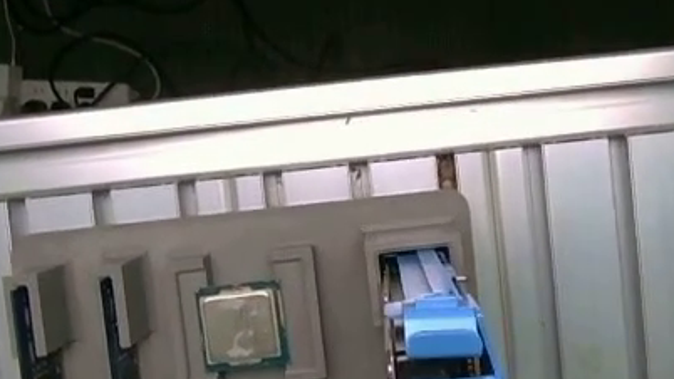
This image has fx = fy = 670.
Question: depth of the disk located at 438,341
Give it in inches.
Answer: 6.2 in

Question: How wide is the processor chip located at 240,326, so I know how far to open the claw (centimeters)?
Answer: 3.6 cm

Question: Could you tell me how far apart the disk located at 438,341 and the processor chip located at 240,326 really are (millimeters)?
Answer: 153 mm

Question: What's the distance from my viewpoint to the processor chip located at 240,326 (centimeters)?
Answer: 28.7 cm

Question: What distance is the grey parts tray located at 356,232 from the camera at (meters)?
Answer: 0.297 m

